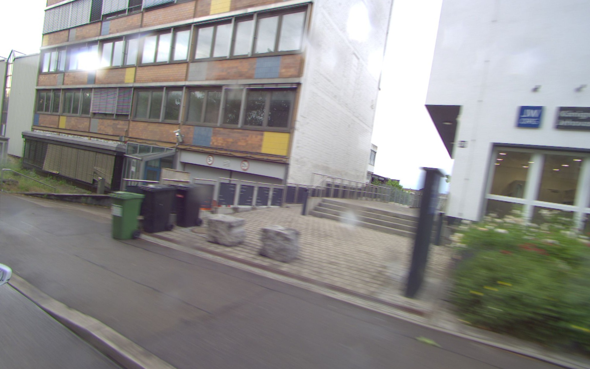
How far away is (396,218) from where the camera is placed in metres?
10.6

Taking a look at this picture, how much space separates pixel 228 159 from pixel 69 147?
1508cm

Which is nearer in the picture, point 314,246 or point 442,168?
point 442,168

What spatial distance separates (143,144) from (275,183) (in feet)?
31.9

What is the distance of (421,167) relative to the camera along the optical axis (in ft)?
14.2

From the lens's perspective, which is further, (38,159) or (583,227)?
(38,159)

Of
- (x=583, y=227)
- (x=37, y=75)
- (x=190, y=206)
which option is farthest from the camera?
(x=37, y=75)

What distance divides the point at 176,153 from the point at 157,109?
5700 mm

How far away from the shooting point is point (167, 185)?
8034 mm

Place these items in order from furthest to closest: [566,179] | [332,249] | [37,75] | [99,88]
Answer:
[37,75], [99,88], [566,179], [332,249]

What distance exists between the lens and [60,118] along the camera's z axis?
24.3m

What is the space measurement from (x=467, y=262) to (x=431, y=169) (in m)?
1.93

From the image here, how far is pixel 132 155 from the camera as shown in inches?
725

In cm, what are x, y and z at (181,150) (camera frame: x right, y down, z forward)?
(-639, -224, 1690)

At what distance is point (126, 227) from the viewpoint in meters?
6.14

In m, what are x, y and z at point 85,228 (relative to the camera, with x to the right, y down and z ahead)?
(-4.68, 0.77, 6.73)

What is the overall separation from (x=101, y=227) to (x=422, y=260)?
6.94m

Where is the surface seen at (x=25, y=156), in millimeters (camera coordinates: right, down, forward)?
(-23528, -2989, 26368)

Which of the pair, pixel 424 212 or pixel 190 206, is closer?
pixel 424 212

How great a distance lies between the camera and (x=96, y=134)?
2134 centimetres

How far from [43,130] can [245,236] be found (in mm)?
28812

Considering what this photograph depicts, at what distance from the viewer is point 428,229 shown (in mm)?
4362

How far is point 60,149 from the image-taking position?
75.5 feet
